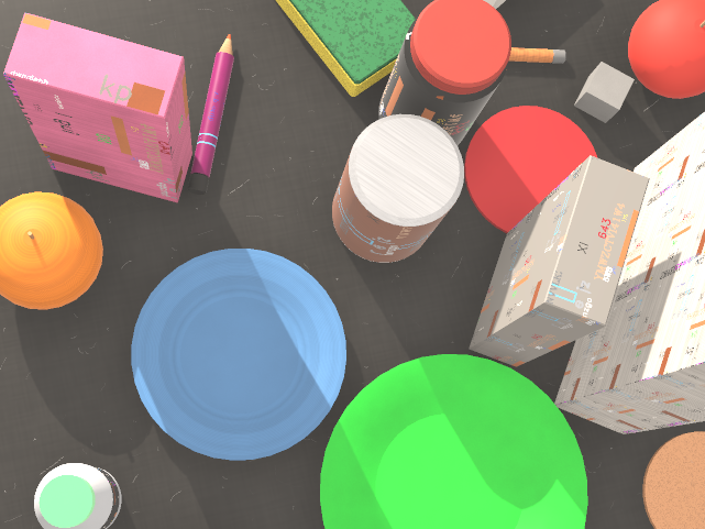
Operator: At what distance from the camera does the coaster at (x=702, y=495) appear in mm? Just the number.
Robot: 731
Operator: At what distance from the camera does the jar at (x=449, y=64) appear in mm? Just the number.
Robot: 635
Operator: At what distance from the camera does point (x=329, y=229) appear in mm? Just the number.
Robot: 745
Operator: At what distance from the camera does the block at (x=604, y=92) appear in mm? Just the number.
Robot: 765
